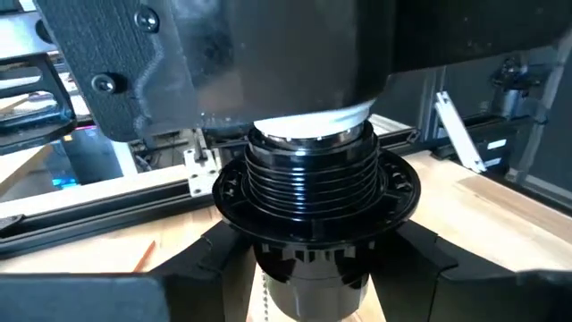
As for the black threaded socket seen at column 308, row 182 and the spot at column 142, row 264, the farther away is the spot at column 142, row 264.
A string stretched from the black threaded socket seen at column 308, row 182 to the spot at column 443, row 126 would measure 52 centimeters.
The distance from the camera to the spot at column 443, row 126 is 51 centimeters.
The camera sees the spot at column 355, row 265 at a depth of 8 centimeters.
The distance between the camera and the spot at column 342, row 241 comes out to 6 centimeters.
